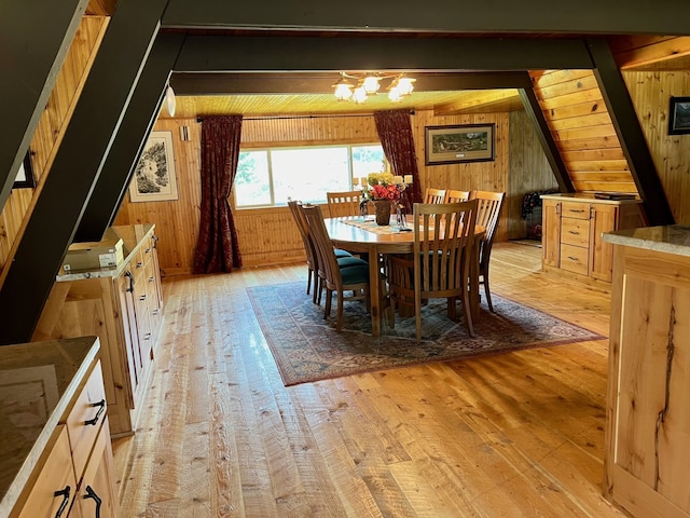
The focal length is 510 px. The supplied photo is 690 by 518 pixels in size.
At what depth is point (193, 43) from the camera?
11.1 feet

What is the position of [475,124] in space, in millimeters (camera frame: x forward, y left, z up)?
(7840, -2024, 2074)

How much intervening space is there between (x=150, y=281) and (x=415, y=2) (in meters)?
2.80

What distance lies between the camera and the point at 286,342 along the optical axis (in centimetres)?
390

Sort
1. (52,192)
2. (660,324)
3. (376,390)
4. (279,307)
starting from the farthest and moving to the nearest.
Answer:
1. (279,307)
2. (376,390)
3. (52,192)
4. (660,324)

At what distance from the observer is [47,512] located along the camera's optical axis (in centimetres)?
97

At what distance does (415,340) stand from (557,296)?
1898 millimetres

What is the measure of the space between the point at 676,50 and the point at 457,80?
1917mm

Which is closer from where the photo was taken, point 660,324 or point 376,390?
point 660,324

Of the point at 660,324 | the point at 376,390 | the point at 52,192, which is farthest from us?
the point at 376,390

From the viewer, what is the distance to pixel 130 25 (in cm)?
207

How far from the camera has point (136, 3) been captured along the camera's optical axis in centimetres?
203

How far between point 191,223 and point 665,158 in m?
5.50

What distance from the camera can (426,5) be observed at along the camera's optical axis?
7.90 ft

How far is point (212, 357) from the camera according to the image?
3676 millimetres

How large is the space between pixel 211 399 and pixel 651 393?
2.25 meters

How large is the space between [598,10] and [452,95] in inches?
143

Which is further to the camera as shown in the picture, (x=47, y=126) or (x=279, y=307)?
(x=279, y=307)

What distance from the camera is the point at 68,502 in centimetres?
108

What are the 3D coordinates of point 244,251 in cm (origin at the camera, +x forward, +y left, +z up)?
(714, 142, 10)

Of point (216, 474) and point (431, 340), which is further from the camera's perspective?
point (431, 340)

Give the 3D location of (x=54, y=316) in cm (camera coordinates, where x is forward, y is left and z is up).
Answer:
(244, 140, -28)

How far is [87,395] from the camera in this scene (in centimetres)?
132
